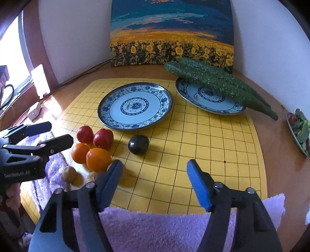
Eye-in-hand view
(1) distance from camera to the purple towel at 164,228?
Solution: 9.0 centimeters
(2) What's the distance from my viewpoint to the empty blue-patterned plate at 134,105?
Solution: 23.2 centimeters
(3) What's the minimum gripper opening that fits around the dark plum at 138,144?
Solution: 2.7 centimeters
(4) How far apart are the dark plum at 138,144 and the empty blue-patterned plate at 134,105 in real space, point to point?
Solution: 10.5 centimeters
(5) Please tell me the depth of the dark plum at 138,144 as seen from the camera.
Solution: 15.2 centimeters
